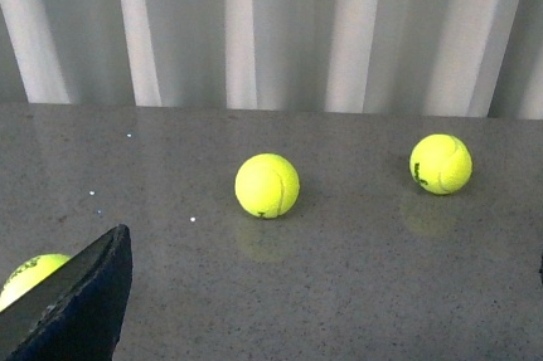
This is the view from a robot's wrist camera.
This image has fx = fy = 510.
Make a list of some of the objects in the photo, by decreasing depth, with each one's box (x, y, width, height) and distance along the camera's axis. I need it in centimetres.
1. yellow tennis ball: [409, 133, 63, 62], 55.5 cm
2. yellow tennis ball: [236, 153, 64, 66], 50.3 cm

